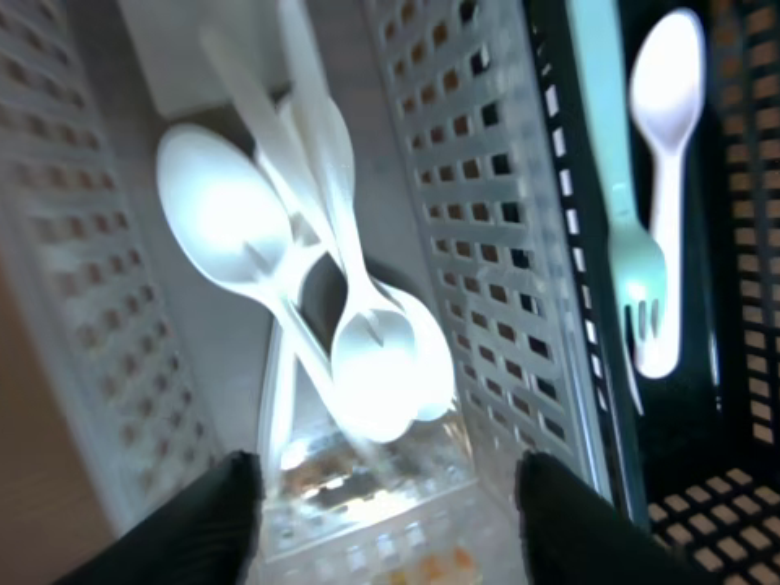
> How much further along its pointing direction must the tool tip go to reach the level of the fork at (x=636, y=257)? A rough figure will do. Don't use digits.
Fourteen centimetres.
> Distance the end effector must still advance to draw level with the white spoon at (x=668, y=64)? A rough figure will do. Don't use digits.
Seventeen centimetres.
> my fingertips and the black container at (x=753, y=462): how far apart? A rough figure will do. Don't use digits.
Twenty-five centimetres.
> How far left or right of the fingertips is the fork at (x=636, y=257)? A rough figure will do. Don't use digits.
Right: eleven centimetres.
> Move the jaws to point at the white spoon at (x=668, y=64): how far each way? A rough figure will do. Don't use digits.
Right: twelve centimetres, up: six centimetres.
